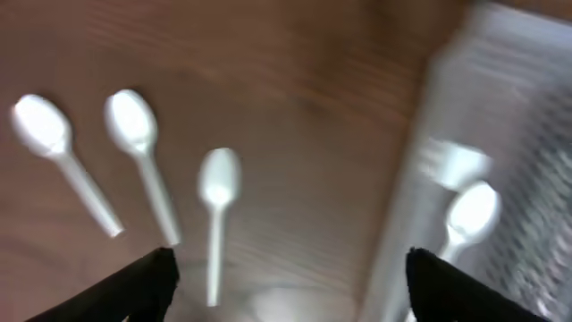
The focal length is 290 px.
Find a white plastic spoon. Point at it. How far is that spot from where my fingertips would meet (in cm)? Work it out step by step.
Where the fingertips would meet: at (285, 264), depth ≈ 9.5 cm
White plastic spoon: at (219, 180), depth ≈ 30.9 cm
Ahead = object depth − fingertip depth = 30.9 − 9.5 = 21.4 cm
Right of the fingertips ≈ -7.2 cm
Down from the fingertips ≈ -1.4 cm
Distance = √(ahead² + right² + down²) = √(21.4² + (-7.2)² + (-1.4)²) = 22.6 cm
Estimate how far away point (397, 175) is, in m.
0.306
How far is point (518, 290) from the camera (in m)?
0.305
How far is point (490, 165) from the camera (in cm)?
30.3
